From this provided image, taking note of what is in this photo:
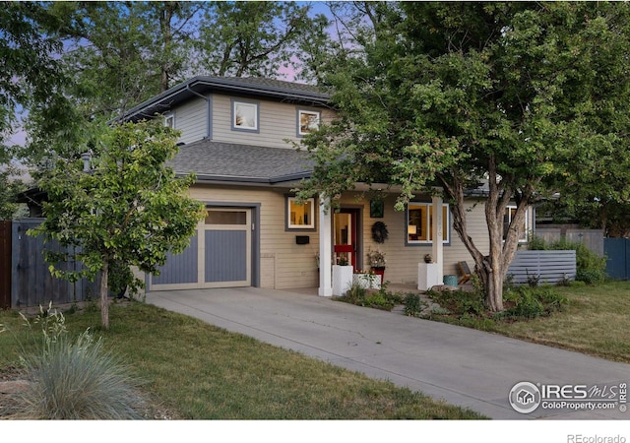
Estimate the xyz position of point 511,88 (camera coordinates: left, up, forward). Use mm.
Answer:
(-3371, 2290, 9977)

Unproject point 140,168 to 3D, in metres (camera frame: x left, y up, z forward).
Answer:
(2.55, 0.77, 8.48)

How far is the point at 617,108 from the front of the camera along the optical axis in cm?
1052

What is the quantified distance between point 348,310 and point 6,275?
6617 mm

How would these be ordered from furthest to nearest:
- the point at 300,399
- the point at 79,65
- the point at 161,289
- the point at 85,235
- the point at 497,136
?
1. the point at 79,65
2. the point at 161,289
3. the point at 497,136
4. the point at 85,235
5. the point at 300,399

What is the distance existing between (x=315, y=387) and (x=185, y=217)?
3831mm

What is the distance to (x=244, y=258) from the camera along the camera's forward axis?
14836mm

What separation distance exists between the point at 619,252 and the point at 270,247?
11.6 meters

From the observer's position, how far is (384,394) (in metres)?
5.84

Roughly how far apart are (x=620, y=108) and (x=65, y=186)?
9.48 metres

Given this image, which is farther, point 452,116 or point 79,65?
point 79,65

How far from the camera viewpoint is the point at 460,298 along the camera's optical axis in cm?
1183

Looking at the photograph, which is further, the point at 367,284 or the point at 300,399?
the point at 367,284

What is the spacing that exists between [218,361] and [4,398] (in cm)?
249

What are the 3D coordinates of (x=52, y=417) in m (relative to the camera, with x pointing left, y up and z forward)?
(2.09, -1.56, 4.63)

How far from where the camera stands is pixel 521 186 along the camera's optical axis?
11.0 meters

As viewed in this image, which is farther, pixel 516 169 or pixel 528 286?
pixel 528 286

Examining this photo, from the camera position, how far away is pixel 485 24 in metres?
10.3

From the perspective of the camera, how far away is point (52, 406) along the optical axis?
4684mm

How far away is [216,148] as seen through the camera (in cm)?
1611

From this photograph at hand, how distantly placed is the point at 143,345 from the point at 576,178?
7.83 metres

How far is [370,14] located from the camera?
2481cm

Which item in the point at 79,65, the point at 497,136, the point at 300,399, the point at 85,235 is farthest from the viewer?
the point at 79,65
